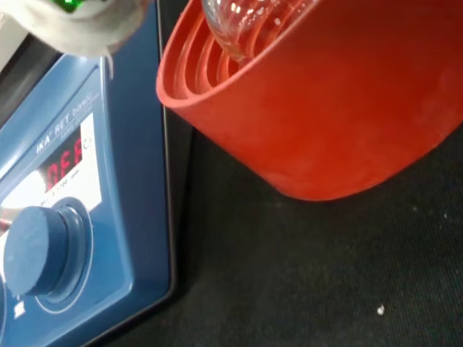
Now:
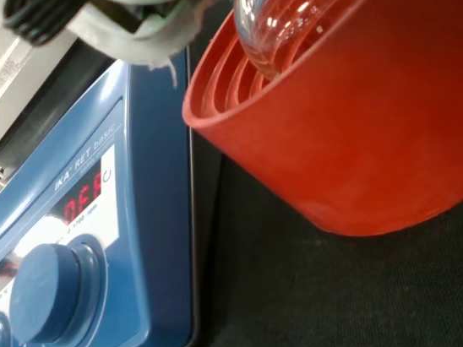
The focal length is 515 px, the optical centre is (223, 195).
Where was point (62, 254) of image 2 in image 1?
[51, 216]
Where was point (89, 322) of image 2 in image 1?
[78, 277]
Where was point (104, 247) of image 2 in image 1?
[88, 210]
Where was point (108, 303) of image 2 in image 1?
[94, 260]
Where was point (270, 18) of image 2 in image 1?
[234, 4]
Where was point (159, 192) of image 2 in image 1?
[136, 159]
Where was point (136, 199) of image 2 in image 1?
[115, 167]
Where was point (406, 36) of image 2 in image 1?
[348, 39]
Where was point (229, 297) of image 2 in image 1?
[201, 252]
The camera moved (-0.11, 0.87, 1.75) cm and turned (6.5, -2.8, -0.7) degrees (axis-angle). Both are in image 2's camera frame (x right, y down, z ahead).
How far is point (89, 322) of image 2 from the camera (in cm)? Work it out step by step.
Same point in image 1: (78, 277)
Lens distortion: small
Without the rotation = (78, 277) rotated by (-6.5, 2.8, 0.7) degrees = (100, 335)
Disparity in y = 335 - 322 = 13 px
Pixels from centre = 335 - 195 = 140 px
Depth = (focal length × move down - pixels from centre × move ahead) / disparity = (515 × 0.87 - 140 × 1.75) / 13 = (448.05 - 245) / 13 = 203.05 / 13 = 15.6 cm
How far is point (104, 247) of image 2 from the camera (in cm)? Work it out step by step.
Same point in image 1: (88, 210)
Lens distortion: small
Without the rotation = (88, 210) rotated by (-6.5, 2.8, 0.7) degrees = (113, 267)
Disparity in y = 267 - 247 = 20 px
Pixels from centre = 267 - 195 = 72 px
Depth = (focal length × move down - pixels from centre × move ahead) / disparity = (515 × 0.87 - 72 × 1.75) / 20 = (448.05 - 126) / 20 = 322.05 / 20 = 16.1 cm
